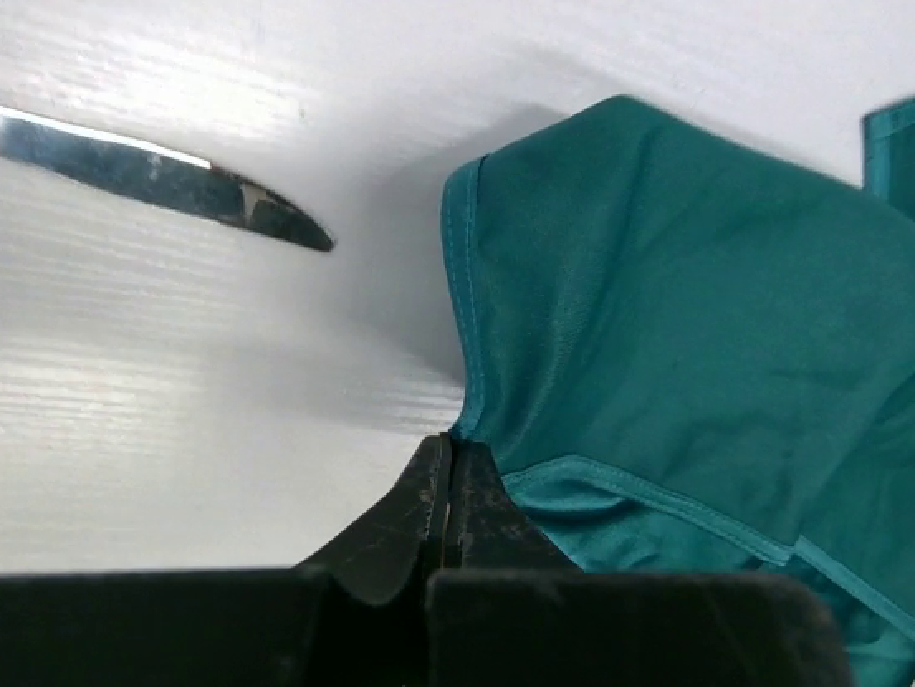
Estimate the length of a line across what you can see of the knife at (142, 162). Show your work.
True size ≈ 1.6 cm
Endpoints: (133, 197), (148, 143)
Apparent size = √((148 − 133)² + (197 − 143)²) = 56 px
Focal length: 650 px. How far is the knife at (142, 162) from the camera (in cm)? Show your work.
Depth = focal length × true size ÷ apparent size = 650 × 1.6 ÷ 56 = 18.6 cm
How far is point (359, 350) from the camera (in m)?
0.21
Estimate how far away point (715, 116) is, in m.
0.22
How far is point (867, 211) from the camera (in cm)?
22.7
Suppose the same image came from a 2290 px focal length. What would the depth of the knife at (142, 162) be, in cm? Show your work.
Depth = focal length × true size ÷ apparent size = 2290 × 1.6 ÷ 56 = 65.4 cm
